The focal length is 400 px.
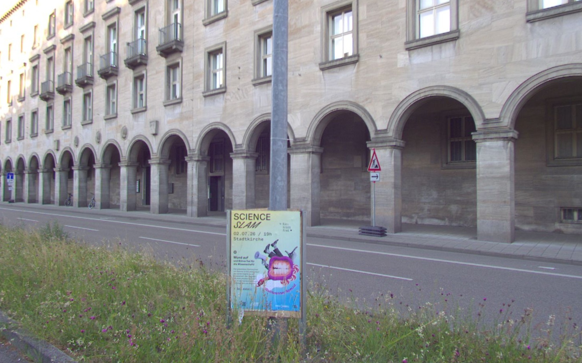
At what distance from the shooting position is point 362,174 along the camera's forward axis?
19.3 metres

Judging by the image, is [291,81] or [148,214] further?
[148,214]

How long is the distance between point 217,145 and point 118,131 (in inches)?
287

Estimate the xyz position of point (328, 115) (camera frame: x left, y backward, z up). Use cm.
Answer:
(-150, -1656, 264)

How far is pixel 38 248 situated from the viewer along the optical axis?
789 cm

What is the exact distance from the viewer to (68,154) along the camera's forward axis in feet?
106

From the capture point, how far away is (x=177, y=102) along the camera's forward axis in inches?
880

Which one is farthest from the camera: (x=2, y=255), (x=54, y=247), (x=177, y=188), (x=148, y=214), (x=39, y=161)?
(x=39, y=161)

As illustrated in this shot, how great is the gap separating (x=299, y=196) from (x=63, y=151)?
2449cm

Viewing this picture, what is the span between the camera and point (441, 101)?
56.5 feet

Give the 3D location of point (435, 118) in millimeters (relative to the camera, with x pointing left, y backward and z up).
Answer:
(-6031, -17359, 2582)

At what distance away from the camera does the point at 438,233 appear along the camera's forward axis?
14.8 meters

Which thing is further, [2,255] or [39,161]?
[39,161]

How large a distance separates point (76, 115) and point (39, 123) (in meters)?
7.90

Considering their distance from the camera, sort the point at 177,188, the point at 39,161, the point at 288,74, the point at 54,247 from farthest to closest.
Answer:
1. the point at 39,161
2. the point at 177,188
3. the point at 54,247
4. the point at 288,74

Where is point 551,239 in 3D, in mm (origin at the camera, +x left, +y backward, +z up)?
(-8060, -13190, -1771)

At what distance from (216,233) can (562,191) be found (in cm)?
1241

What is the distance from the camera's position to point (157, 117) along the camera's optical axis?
2365 centimetres

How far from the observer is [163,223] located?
65.5 feet

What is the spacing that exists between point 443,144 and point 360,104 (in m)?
4.17

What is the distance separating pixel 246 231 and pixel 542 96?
12.0 metres

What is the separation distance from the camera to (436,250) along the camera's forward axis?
39.3ft

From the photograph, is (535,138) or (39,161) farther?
(39,161)
